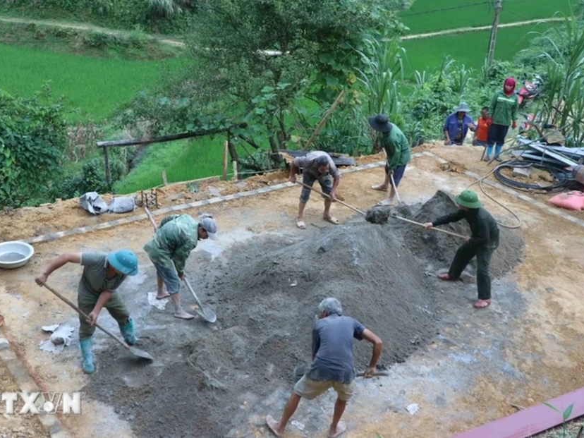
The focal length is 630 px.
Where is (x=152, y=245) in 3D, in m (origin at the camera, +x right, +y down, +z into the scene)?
(-1.26, 0.24, 5.73)

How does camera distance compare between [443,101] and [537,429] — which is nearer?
[537,429]

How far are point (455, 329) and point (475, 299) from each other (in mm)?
622

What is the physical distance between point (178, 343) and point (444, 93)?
9.92 m

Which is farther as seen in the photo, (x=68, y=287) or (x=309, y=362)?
(x=68, y=287)

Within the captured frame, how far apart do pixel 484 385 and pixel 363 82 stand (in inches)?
256

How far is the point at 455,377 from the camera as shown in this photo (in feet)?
18.0

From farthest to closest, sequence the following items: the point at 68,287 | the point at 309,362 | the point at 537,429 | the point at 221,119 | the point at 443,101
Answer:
the point at 443,101 → the point at 221,119 → the point at 68,287 → the point at 309,362 → the point at 537,429

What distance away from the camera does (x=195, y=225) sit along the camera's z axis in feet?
18.8

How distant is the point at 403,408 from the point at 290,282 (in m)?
1.65

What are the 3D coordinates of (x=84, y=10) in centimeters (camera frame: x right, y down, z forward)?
(-727, -731, 2230)

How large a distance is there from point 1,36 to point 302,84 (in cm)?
1491

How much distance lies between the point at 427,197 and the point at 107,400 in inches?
218

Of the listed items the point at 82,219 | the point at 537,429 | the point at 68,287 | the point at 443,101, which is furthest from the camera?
the point at 443,101

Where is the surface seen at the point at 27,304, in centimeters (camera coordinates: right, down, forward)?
(-256, 83, 614)

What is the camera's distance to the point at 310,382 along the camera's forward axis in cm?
438

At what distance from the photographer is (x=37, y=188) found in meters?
9.47

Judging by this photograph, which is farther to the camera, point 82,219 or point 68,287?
point 82,219

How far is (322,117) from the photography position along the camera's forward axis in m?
10.6

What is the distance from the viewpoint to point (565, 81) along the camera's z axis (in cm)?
983

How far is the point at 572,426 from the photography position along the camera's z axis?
444 cm

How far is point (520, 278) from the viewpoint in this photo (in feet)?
23.2

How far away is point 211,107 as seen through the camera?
10.4 m
